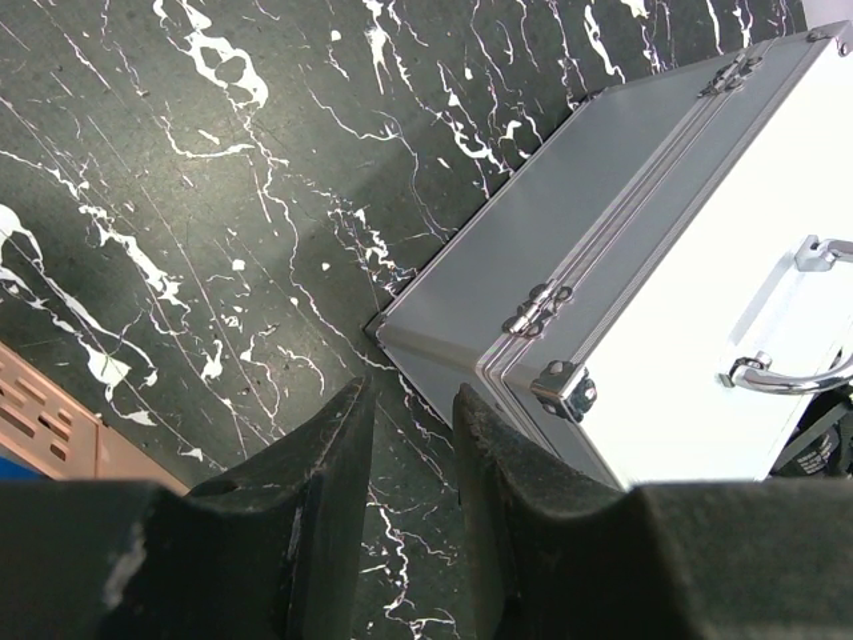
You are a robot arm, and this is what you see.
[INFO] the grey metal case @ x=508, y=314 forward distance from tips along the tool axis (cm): 7.6
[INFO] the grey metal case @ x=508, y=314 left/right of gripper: right
